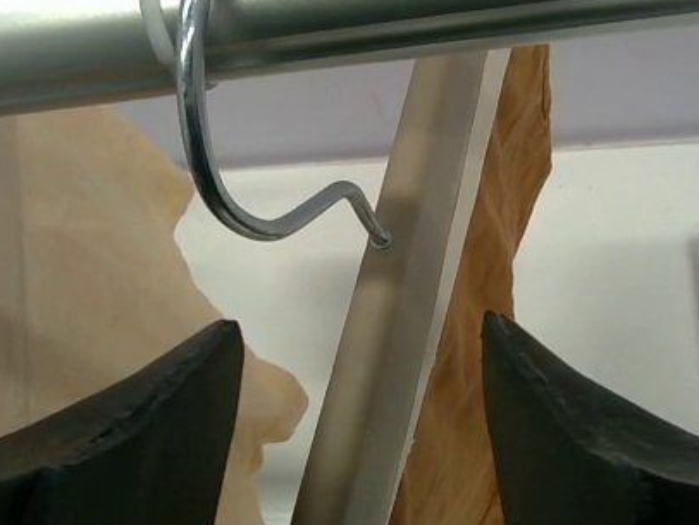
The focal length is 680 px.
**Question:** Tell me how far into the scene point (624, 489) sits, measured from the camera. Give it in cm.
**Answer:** 6cm

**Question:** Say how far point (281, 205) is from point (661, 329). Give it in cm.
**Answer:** 34cm

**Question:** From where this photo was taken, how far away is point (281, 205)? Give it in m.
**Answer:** 0.62m

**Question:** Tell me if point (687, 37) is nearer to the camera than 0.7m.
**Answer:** Yes

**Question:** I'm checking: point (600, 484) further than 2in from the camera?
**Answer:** Yes

